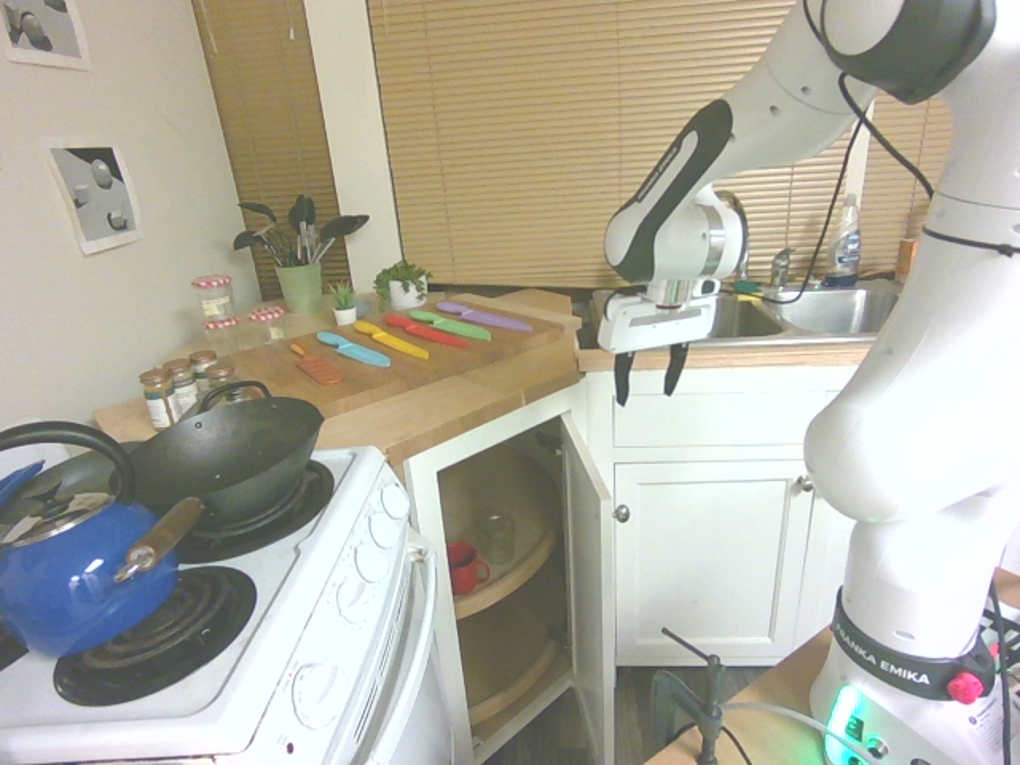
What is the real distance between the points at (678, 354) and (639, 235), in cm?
30.5
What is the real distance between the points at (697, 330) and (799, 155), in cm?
39.1
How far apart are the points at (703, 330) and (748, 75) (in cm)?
44.0
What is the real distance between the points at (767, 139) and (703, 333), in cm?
42.1
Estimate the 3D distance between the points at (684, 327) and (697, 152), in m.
0.367
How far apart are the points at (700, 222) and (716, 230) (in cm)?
2.2
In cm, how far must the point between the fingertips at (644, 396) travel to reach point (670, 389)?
4.4
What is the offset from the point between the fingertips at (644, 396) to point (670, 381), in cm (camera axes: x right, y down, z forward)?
4.2, -2.3, 0.1
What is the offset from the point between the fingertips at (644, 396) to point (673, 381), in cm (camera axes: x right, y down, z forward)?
4.7, -2.3, -0.1
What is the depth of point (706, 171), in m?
0.656
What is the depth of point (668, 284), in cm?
89.5
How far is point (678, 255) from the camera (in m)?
0.776
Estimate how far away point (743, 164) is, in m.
0.640
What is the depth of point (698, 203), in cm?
81.0
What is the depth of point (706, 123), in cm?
63.4
